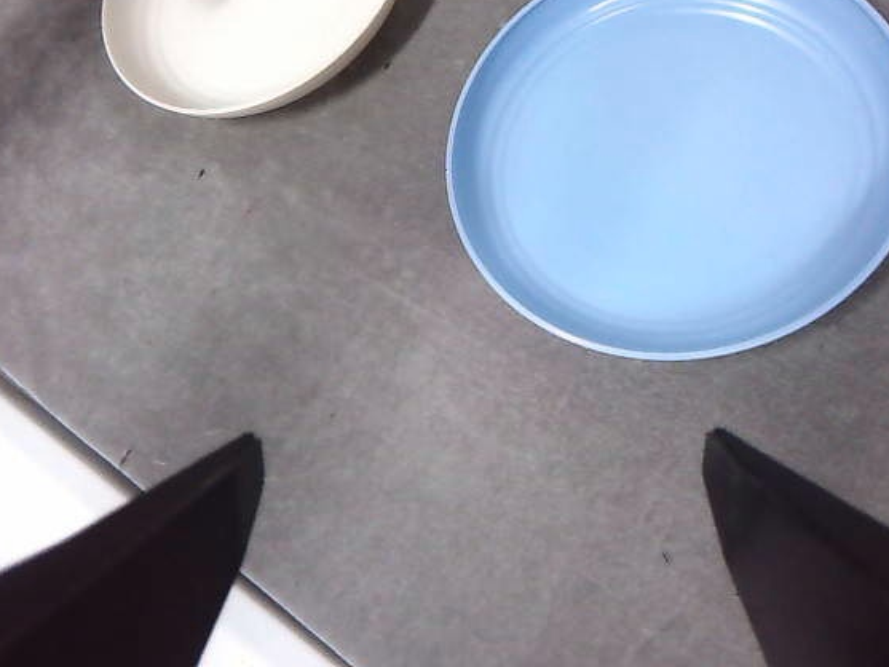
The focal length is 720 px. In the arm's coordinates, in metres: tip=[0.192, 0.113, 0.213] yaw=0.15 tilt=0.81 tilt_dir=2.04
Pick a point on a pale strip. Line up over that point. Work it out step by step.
Pale strip: pixel (24, 476)
Where the gripper would land: (631, 528)
Gap right in the picture ≈ -0.308 m
Gap up in the picture ≈ 0.027 m
Picture right, in the arm's axes = (cos(yaw), sin(yaw)) = (cos(0.15), sin(0.15)) = (0.989, 0.149)
Picture up, in the arm's axes = (-sin(yaw), cos(yaw)) = (-0.149, 0.989)
Move = gap right × picture right + gap up × picture up = -0.308 × (0.989, 0.149) + 0.027 × (-0.149, 0.989) = (-0.309, -0.019) m
Goal = tip + move = (0.192, 0.113) + (-0.309, -0.019) = (-0.117, 0.094) m
Length of the move = √((-0.309)² + (-0.019)²) = 0.310 m
Already lined up (within 0.02 m)? 0.310 ≥ 0.02, so no
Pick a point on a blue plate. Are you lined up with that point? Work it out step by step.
Blue plate: pixel (687, 141)
Where the gripper would land: (631, 528)
Gap right in the picture ≈ 0.039 m
Gap up in the picture ≈ 0.166 m
Picture right, in the arm's axes = (cos(yaw), sin(yaw)) = (cos(0.15), sin(0.15)) = (0.989, 0.149)
Picture up, in the arm's axes = (-sin(yaw), cos(yaw)) = (-0.149, 0.989)
Move = gap right × picture right + gap up × picture up = 0.039 × (0.989, 0.149) + 0.166 × (-0.149, 0.989) = (0.014, 0.170) m
Goal = tip + move = (0.192, 0.113) + (0.014, 0.170) = (0.206, 0.283) m
Length of the move = √(0.014² + 0.170²) = 0.171 m
Lined up (within 0.02 m)? 0.171 ≥ 0.02, so no
